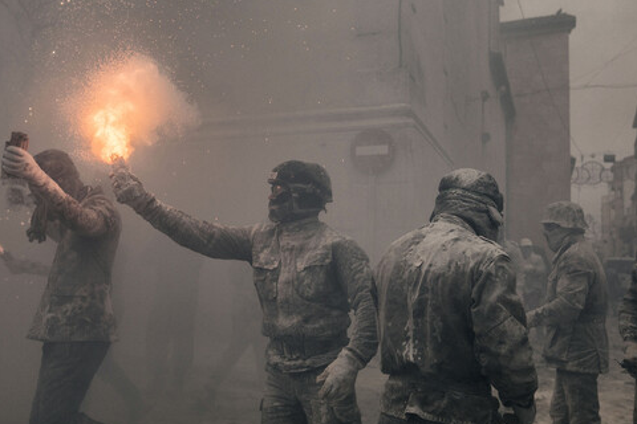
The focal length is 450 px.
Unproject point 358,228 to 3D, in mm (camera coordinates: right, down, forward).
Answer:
(756, 312, 8541)

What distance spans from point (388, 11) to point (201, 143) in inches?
180

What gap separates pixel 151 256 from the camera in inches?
352

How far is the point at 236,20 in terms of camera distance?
9.24 m

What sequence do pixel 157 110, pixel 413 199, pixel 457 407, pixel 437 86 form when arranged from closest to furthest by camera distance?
pixel 457 407
pixel 157 110
pixel 413 199
pixel 437 86

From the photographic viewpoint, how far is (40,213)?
3374 millimetres

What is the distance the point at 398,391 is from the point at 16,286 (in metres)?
8.22

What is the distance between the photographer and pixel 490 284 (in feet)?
6.91

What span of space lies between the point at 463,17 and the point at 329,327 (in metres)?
15.8

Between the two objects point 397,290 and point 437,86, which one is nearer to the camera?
point 397,290

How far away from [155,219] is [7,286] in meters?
6.71

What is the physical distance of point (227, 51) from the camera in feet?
30.7

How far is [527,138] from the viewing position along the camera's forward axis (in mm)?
24767

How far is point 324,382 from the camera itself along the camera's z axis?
8.85 ft

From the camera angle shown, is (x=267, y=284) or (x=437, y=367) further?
(x=267, y=284)

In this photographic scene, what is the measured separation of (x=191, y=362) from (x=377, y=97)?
571 cm

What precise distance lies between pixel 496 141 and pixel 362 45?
1477cm

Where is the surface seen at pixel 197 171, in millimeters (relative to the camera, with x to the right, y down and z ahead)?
(-2594, -863, 9504)

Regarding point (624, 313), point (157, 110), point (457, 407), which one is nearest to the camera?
point (457, 407)

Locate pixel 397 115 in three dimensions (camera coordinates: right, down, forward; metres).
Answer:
(1.46, -1.79, 8.43)

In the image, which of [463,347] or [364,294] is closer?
[463,347]

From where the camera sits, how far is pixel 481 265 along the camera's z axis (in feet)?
7.02

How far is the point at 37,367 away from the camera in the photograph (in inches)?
284
